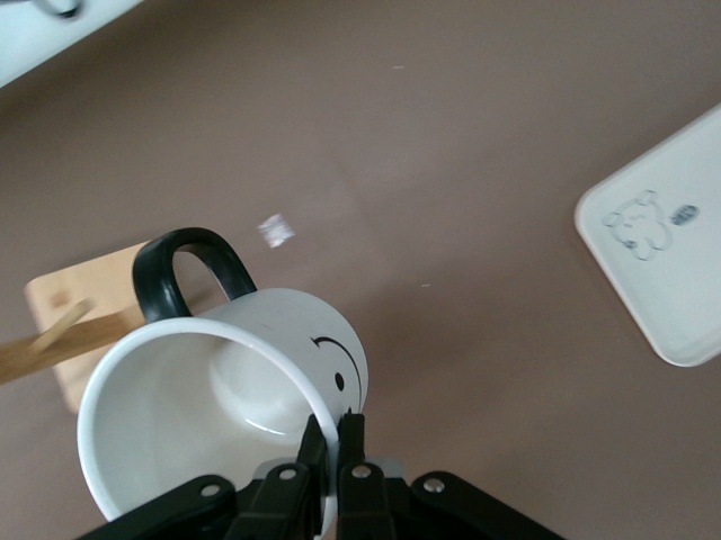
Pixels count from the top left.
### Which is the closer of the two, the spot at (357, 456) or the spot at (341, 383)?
Closer: the spot at (357, 456)

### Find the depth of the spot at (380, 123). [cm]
Estimated at 46.0 centimeters.

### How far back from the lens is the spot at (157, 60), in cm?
I'd estimate 46.4 centimeters.

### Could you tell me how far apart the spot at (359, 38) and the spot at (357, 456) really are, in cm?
Roughly 44.3 centimeters in a straight line.

